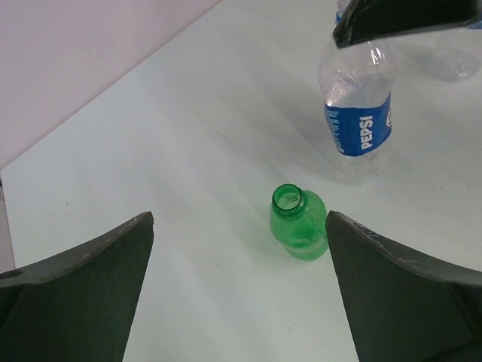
Give the straight-line distance between the blue label near column 360, row 130 and the tool tip.
Options: 29 centimeters | 19 centimeters
19 centimeters
Tell me how far the end effector's fingertips are from the green bottle.
Options: 39 centimeters | 22 centimeters | 12 centimeters | 7 centimeters
12 centimeters
